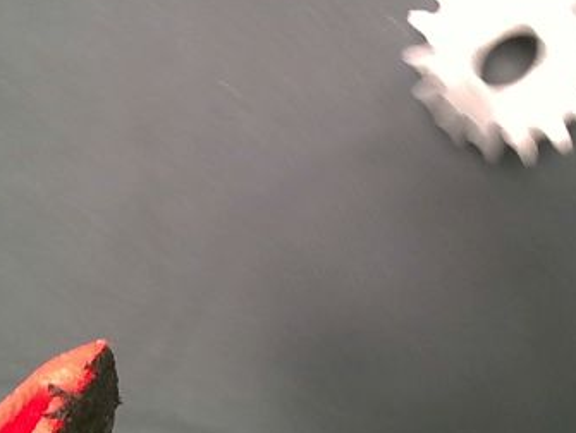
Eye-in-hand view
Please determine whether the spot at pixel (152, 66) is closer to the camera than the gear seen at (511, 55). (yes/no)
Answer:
no
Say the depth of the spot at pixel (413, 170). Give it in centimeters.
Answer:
It's 17.4 cm away.
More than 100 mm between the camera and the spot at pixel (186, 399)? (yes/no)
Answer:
yes
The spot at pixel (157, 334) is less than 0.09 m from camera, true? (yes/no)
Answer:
no
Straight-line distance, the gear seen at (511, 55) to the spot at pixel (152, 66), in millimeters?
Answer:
Best guess: 94 mm.
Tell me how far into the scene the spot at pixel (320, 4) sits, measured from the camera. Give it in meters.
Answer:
0.168 m, roughly.
